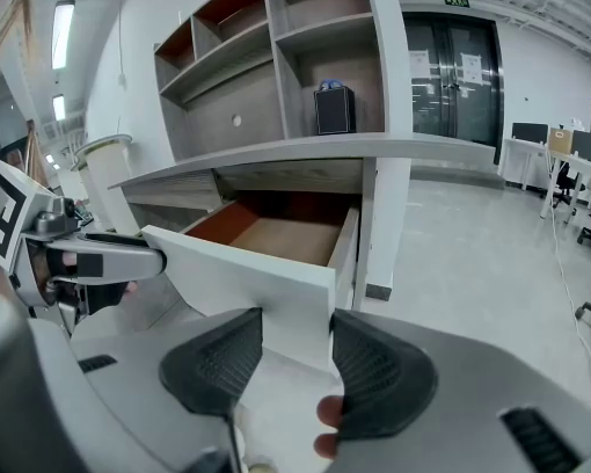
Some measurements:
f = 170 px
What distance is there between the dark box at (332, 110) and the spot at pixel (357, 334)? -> Roughly 46.8 centimeters.
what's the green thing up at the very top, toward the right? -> a green exit-style sign
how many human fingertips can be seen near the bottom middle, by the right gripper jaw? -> two fingertips are showing there.
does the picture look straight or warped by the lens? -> it's warped, with straight edges bending like in a wide-angle fisheye shot.
